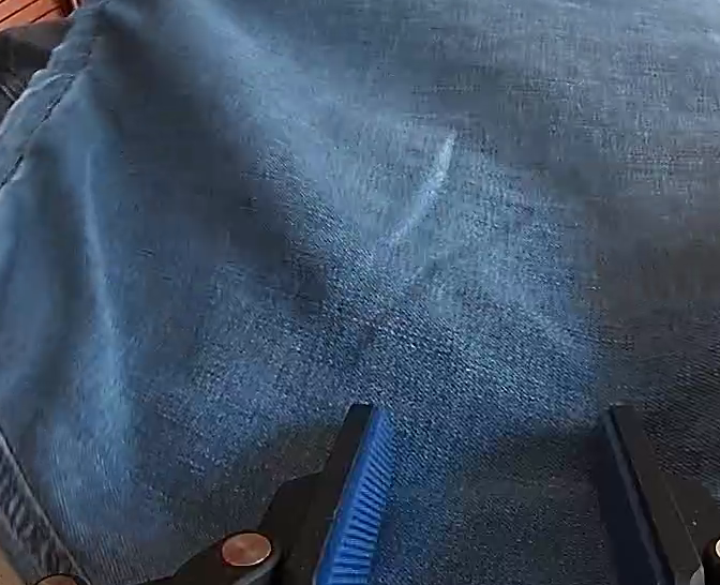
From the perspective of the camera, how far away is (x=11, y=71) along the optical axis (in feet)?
1.112

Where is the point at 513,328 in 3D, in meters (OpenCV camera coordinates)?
(0.029, 0.007, 0.125)

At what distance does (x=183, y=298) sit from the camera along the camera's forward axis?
0.152 m

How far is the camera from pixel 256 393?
13.3 cm

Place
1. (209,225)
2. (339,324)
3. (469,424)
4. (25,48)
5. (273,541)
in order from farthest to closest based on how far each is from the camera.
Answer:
(25,48) → (209,225) → (339,324) → (469,424) → (273,541)

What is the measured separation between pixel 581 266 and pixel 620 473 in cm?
5.3

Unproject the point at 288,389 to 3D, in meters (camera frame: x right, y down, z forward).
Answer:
(-0.014, 0.019, 0.131)

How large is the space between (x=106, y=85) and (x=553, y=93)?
0.142m

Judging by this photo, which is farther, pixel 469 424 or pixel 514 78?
pixel 514 78

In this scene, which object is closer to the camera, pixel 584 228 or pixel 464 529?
pixel 464 529

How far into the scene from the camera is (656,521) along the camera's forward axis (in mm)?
77

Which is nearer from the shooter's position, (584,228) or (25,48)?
(584,228)

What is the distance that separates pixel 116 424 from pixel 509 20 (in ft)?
0.514

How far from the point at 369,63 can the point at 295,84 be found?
22mm

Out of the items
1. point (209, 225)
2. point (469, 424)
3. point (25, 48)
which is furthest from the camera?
point (25, 48)

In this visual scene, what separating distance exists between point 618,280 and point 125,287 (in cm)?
11.4

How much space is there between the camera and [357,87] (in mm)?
180

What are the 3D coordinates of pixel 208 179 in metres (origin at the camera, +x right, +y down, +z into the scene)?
(-0.040, -0.029, 0.169)

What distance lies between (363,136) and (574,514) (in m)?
0.108

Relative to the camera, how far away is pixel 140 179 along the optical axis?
17.7 centimetres

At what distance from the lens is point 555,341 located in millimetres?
120

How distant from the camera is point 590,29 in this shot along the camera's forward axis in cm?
18.0

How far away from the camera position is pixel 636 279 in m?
0.122
